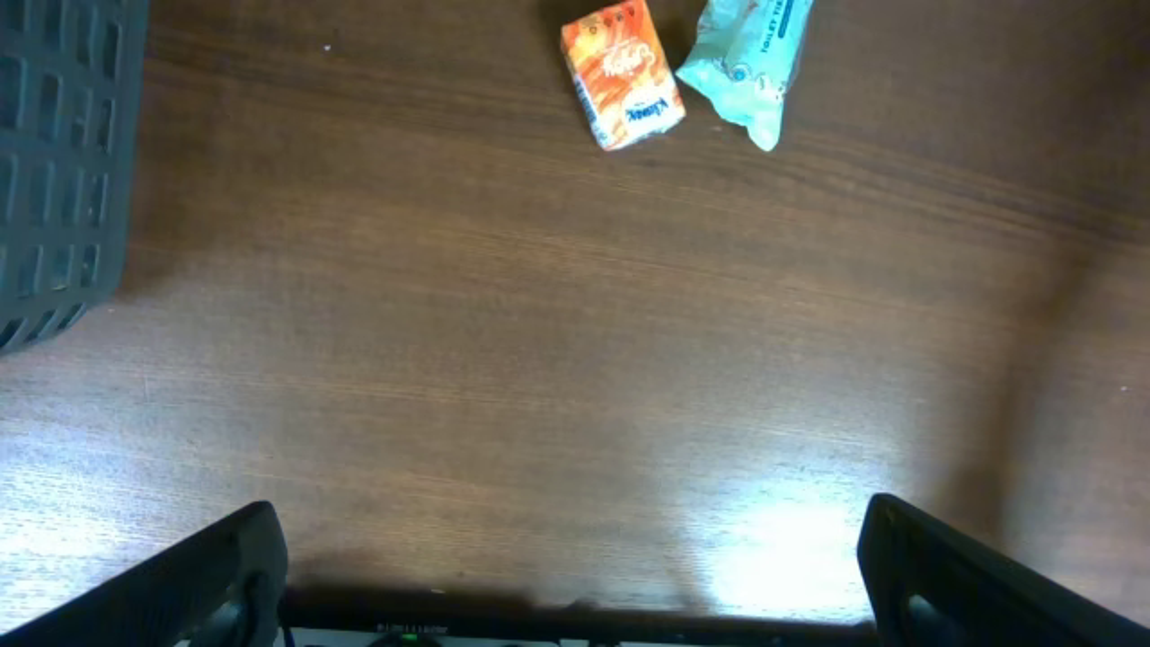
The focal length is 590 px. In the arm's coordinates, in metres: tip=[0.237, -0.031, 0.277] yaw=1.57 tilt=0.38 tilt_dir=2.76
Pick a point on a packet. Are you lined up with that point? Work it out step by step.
Packet: at (741, 69)
Where the gripper would land: (509, 331)
Gap right in the image ≈ 0.132 m
Gap up in the image ≈ 0.157 m
Image right, in the arm's axes = (cos(yaw), sin(yaw)) = (cos(1.57), sin(1.57)) = (0.001, 1.000)
Image up, in the arm's axes = (-sin(yaw), cos(yaw)) = (-1.000, 0.001)
Move = gap right × image right + gap up × image up = 0.132 × (0.001, 1.000) + 0.157 × (-1.000, 0.001) = (-0.157, 0.132) m
Target = tip + move = (0.237, -0.031) + (-0.157, 0.132) = (0.080, 0.101) m
Distance to move = √((-0.157)² + 0.132²) = 0.205 m
Lined up (within 0.02 m)? 0.205 ≥ 0.02, so no
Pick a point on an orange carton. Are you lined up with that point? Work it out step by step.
Orange carton: at (613, 51)
Where the gripper would land: (509, 331)
Gap right in the image ≈ 0.060 m
Gap up in the image ≈ 0.168 m
Image right, in the arm's axes = (cos(yaw), sin(yaw)) = (cos(1.57), sin(1.57)) = (0.001, 1.000)
Image up, in the arm's axes = (-sin(yaw), cos(yaw)) = (-1.000, 0.001)
Move = gap right × image right + gap up × image up = 0.060 × (0.001, 1.000) + 0.168 × (-1.000, 0.001) = (-0.168, 0.060) m
Target = tip + move = (0.237, -0.031) + (-0.168, 0.060) = (0.069, 0.029) m
Distance to move = √((-0.168)² + 0.060²) = 0.178 m
Lined up (within 0.02 m)? 0.178 ≥ 0.02, so no
